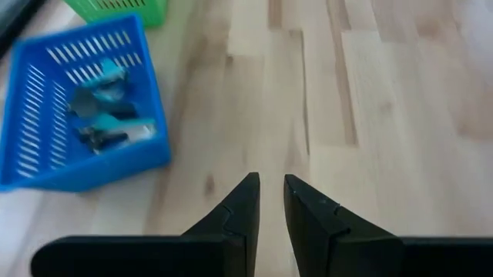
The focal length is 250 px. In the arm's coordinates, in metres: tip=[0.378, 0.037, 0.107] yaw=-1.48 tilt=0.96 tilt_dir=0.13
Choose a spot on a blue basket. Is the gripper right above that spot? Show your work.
Blue basket: at (48, 161)
Going straight down, the gripper lands at: (270, 238)
Offset right in the image: about -0.179 m
Offset up in the image: about 0.055 m
Image right, in the arm's axes = (cos(yaw), sin(yaw)) = (cos(-1.48), sin(-1.48)) = (0.091, -0.996)
Image up, in the arm's axes = (-sin(yaw), cos(yaw)) = (0.996, 0.091)
Move = offset right * image right + offset up * image up = -0.179 * (0.091, -0.996) + 0.055 * (0.996, 0.091) = (0.038, 0.183) m
New position = tip + move = (0.378, 0.037) + (0.038, 0.183) = (0.416, 0.220) m
Length of the move = sqrt(0.038^2 + 0.183^2) = 0.187 m
Lined up (within 0.02 m)? 0.187 >= 0.02, so no
